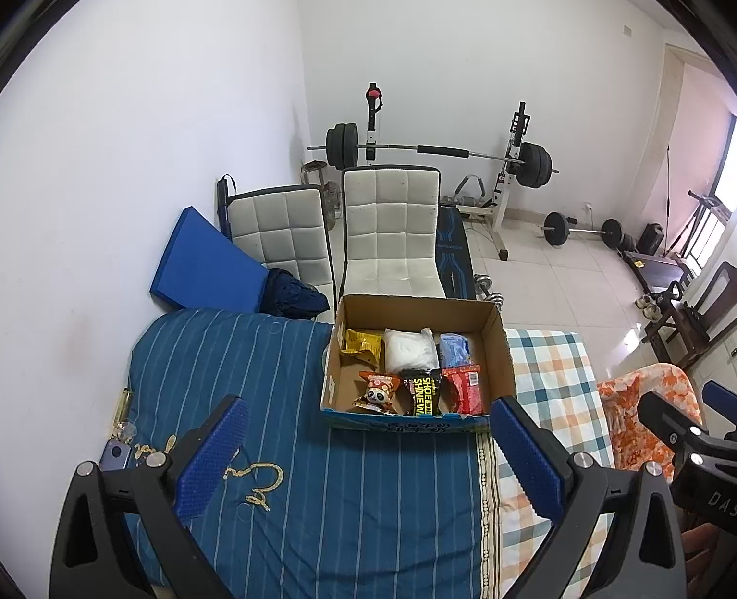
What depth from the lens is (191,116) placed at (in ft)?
2.29

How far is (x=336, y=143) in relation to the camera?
169.5 cm

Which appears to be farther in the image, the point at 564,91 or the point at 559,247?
the point at 559,247

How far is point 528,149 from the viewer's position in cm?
157.9

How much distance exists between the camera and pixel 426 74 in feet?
5.17

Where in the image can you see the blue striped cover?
[356, 503]

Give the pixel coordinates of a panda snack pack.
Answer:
(377,391)

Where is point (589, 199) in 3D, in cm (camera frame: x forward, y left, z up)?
(202.3, -200.5, 92.5)

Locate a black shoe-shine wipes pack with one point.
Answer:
[423,394]

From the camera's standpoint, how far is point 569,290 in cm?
178.2

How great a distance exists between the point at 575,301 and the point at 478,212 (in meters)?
1.02

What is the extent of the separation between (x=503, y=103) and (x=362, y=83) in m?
1.01

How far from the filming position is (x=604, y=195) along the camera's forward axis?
1.94m

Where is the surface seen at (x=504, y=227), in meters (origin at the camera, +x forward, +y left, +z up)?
(2.247, -1.137, 0.609)

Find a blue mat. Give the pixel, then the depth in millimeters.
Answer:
(202, 267), 824 millimeters

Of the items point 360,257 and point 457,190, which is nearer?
point 360,257

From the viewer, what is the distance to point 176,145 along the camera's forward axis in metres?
0.66

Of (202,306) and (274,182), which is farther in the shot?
(274,182)

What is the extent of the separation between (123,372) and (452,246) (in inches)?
70.34

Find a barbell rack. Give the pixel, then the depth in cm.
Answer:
(437, 149), 173.0 cm

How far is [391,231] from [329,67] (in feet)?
4.66

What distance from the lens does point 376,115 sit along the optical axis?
182.5 cm

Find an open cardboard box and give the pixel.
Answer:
(497, 339)
